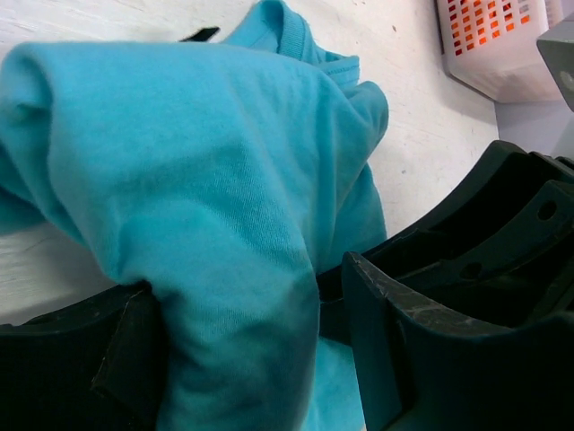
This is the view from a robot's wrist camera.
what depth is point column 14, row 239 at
10.9 cm.

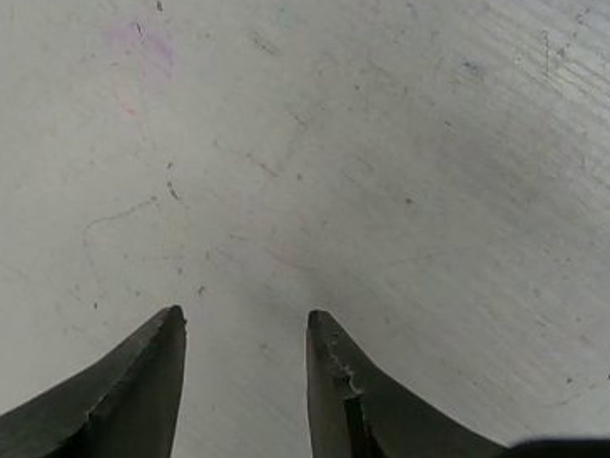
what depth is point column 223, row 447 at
21.5 cm.

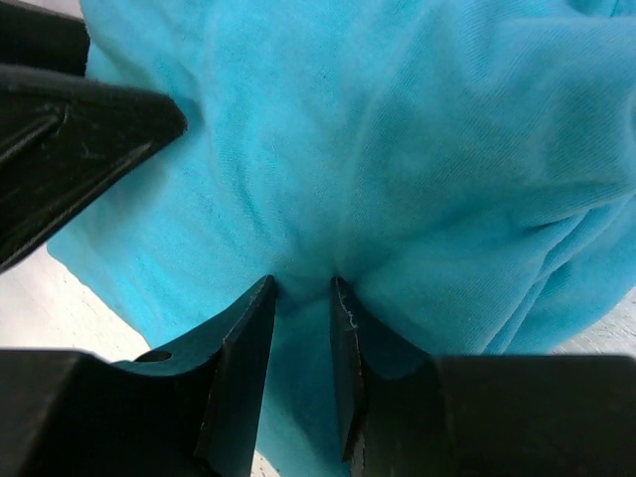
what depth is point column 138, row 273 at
17.1 cm.

